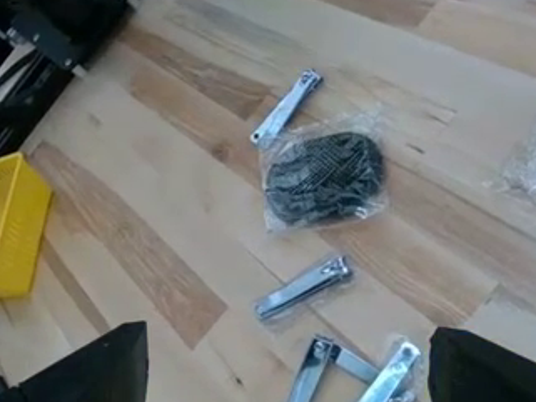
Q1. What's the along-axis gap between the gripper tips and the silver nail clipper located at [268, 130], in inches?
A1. about 14.8 inches

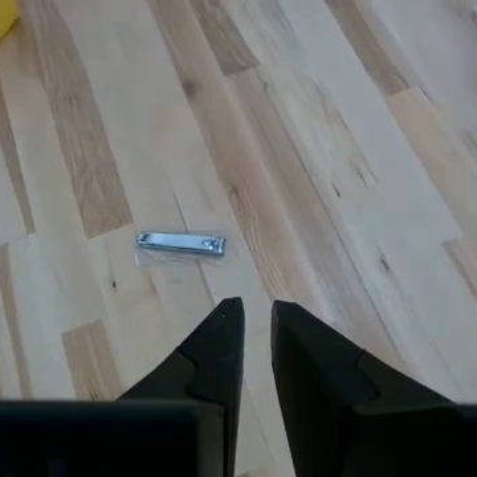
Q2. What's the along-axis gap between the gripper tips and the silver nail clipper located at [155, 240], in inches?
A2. about 10.2 inches

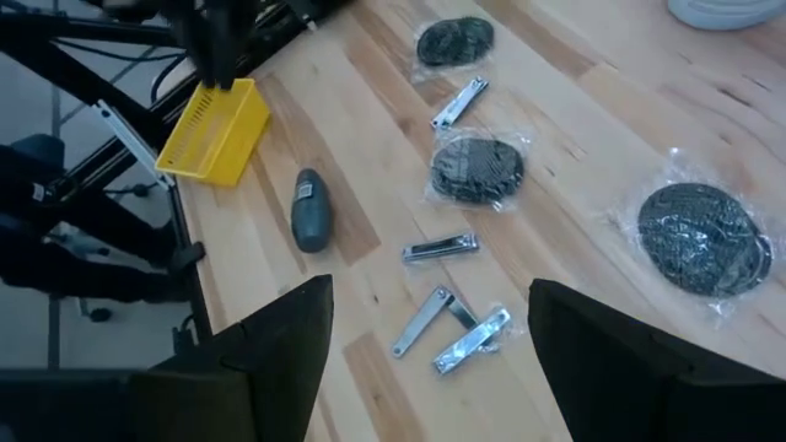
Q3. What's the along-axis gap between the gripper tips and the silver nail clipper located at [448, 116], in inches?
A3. about 14.5 inches

